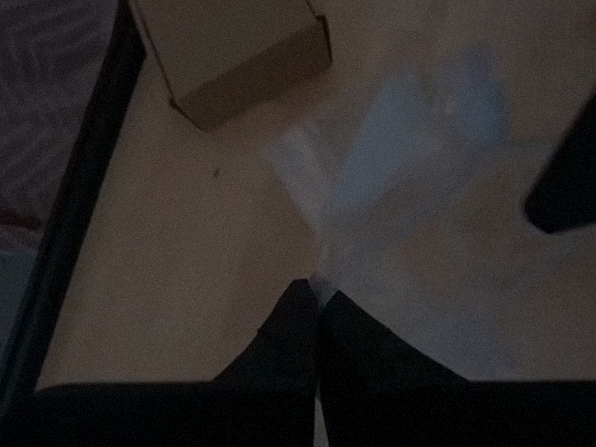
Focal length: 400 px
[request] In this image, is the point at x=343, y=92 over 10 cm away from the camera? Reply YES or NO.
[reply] YES
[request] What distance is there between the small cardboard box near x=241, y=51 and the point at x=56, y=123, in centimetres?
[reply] Just about 88.0 cm.
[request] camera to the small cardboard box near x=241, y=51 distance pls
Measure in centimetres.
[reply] The depth is 23.4 cm.
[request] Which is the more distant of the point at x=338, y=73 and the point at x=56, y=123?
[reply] The point at x=56, y=123, I'd say.
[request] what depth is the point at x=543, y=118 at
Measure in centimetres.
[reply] I'd estimate 24.4 cm.
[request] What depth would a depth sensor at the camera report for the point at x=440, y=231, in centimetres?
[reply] I'd say 24.4 cm.
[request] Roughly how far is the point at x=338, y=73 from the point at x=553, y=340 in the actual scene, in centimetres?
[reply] Estimated: 20.6 cm.
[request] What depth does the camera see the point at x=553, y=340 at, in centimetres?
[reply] The point at x=553, y=340 sits about 22.1 cm away.
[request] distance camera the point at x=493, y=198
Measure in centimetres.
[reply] 24.1 cm or so.
